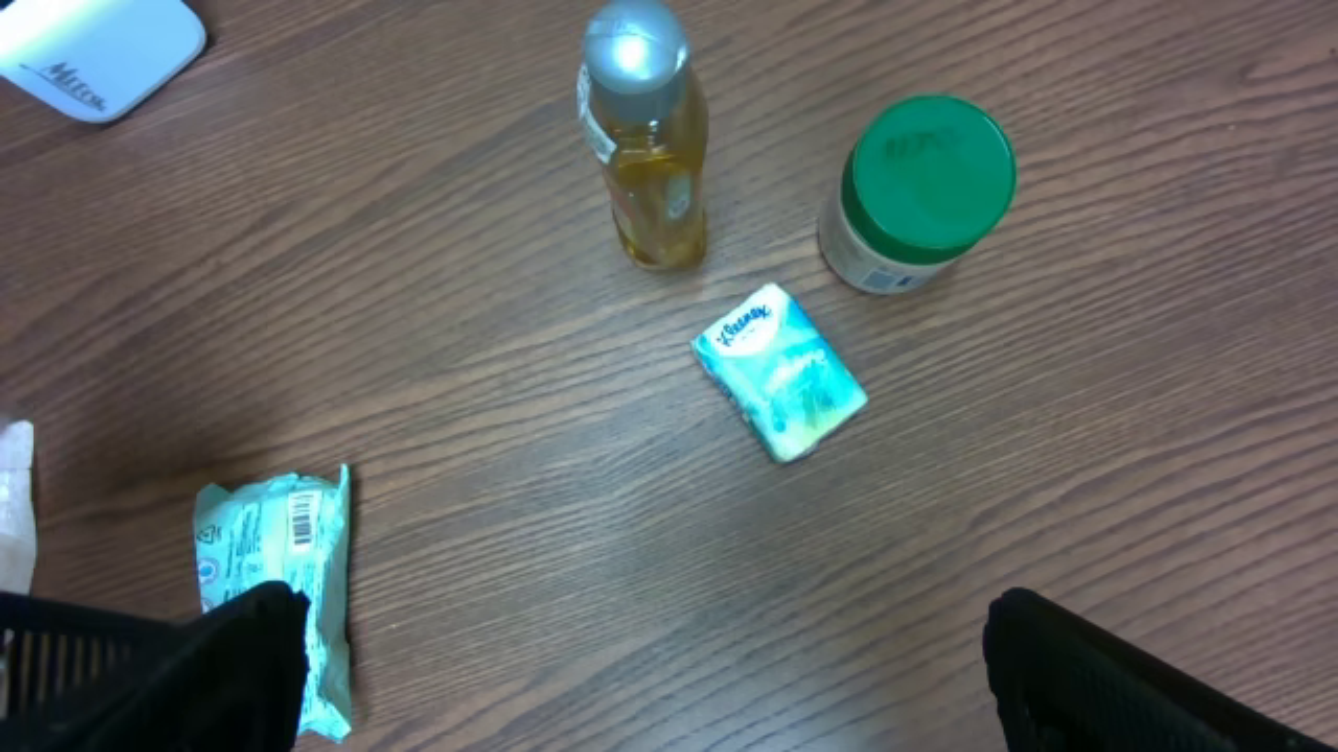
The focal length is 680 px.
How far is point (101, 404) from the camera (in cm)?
36.5
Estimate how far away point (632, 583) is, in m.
0.34
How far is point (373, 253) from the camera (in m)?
0.37
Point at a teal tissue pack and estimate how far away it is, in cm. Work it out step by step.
Pixel: (768, 358)
Edges: (732, 311), (825, 432)
Size in the image = sqrt((825 - 732)**2 + (432 - 311)**2) = 153 px
True size ~ 7.2 cm
Distance from the camera = focal length * true size / size in the image = 680 * 7.2 / 153 = 32.0 cm
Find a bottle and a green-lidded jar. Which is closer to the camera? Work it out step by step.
Bottle: at (638, 90), depth ~ 20.3 cm
Green-lidded jar: at (923, 197), depth ~ 26.9 cm
Compare the depths: 20.3 < 26.9
Closer to the camera: bottle
